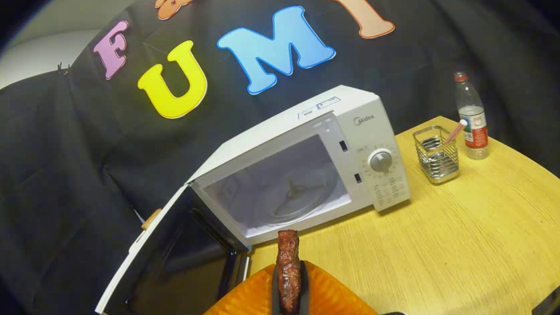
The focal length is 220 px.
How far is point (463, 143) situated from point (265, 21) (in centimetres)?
77.5

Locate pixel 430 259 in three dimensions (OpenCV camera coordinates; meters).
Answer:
(0.225, 0.168, 0.237)

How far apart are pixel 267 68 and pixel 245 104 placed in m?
0.169

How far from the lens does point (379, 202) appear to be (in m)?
0.375

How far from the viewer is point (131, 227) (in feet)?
2.730

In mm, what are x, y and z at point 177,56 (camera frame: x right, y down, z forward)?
(-408, -471, 722)

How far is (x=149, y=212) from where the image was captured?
0.929 meters

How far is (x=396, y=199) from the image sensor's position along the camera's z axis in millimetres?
371

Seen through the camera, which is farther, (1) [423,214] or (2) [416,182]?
(2) [416,182]

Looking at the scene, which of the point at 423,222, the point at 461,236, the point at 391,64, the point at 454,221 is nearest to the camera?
the point at 461,236

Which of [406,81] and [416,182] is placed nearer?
[416,182]

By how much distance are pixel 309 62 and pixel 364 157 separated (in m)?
0.528

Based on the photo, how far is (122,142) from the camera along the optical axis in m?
0.825

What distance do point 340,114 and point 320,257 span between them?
0.291 meters

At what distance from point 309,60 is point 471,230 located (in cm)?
72.5

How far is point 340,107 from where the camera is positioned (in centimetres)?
33.3

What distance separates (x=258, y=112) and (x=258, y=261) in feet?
1.862

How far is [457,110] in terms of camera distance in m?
0.633

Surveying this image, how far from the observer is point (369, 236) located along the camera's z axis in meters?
0.353

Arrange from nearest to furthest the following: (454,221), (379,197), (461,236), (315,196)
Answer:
(461,236) < (454,221) < (379,197) < (315,196)

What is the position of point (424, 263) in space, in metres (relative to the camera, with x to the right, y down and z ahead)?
(0.214, 0.174, 0.238)

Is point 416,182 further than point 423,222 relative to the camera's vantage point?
Yes

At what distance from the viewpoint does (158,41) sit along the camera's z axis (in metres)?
0.702
